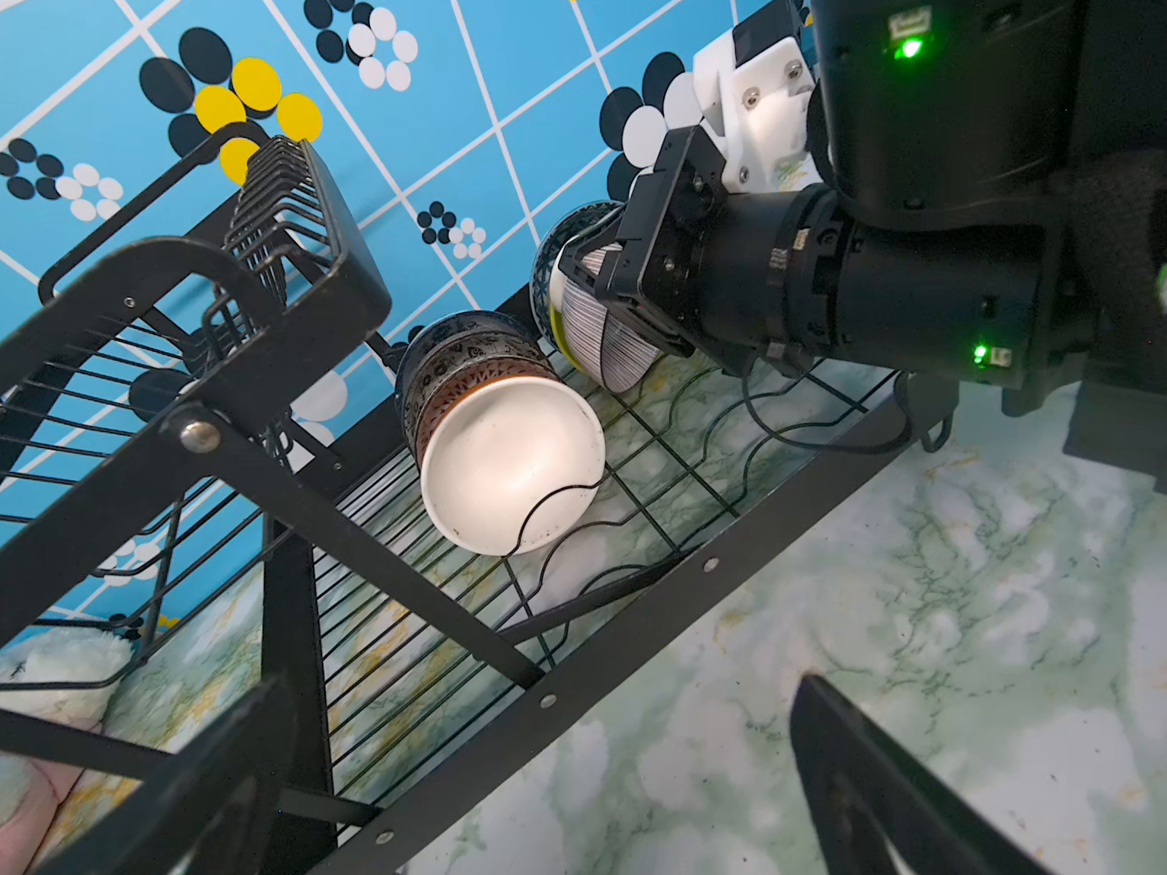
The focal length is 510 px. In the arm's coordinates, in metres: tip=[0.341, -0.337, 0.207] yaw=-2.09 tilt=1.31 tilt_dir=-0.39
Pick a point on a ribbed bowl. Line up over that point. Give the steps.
Ribbed bowl: at (598, 339)
Going straight down, the gripper lands at: (740, 863)
Gap right in the image ≈ 0.005 m, ignoring height (the point only appears left of the landing spot because of the viewpoint)
Gap up in the image ≈ 0.197 m
Image right, in the arm's axes = (cos(yaw), sin(yaw)) = (cos(-2.09), sin(-2.09)) = (-0.496, -0.868)
Image up, in the arm's axes = (-sin(yaw), cos(yaw)) = (0.868, -0.496)
Move = gap right · image right + gap up · image up = 0.005 · (-0.496, -0.868) + 0.197 · (0.868, -0.496) = (0.169, -0.102) m
Target = tip + move = (0.341, -0.337) + (0.169, -0.102) = (0.510, -0.439) m
Length of the move = √(0.169² + (-0.102)²) = 0.197 m
Lined up to begin with (within 0.02 m)? 0.197 ≥ 0.02, so no
